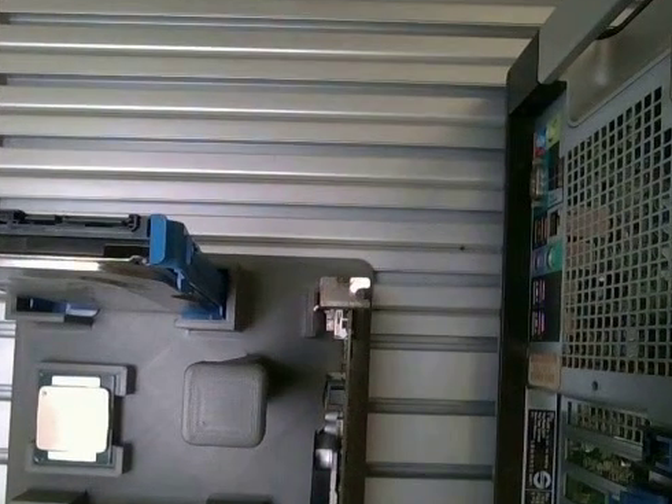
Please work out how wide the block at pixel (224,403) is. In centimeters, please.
2.9
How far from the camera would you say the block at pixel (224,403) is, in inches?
7.4
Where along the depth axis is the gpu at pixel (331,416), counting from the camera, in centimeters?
26.1
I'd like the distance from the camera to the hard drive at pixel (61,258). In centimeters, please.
18.3
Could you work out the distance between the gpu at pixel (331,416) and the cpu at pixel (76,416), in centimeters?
15.6
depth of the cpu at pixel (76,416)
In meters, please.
0.315
